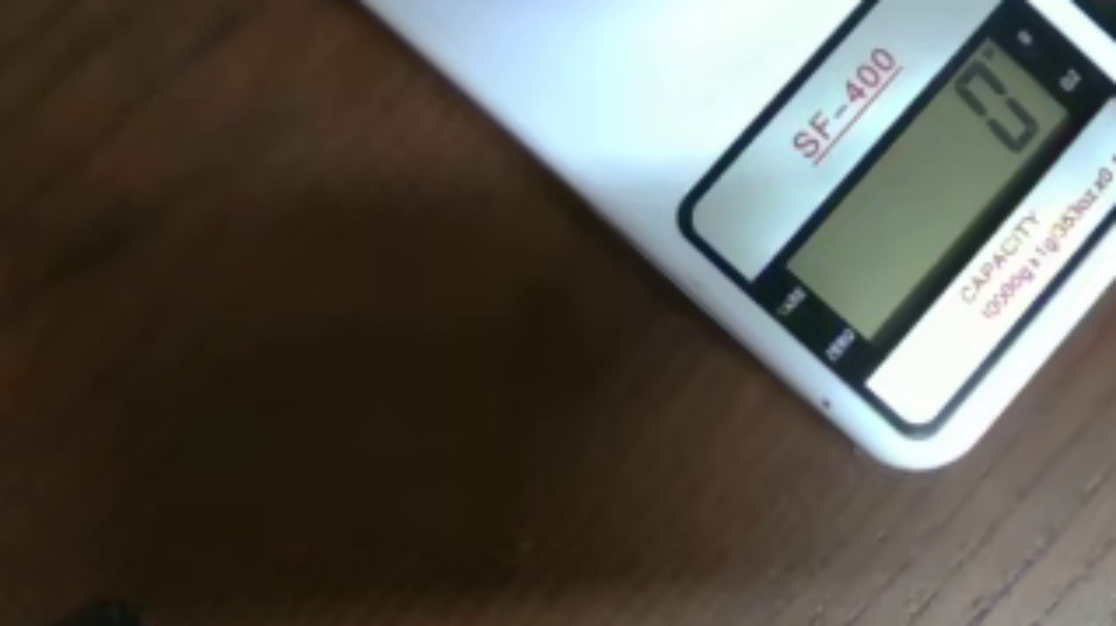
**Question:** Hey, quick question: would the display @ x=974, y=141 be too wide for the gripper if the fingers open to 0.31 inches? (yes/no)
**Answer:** Yes.

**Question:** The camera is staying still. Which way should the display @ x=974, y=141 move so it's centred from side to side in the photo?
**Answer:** left

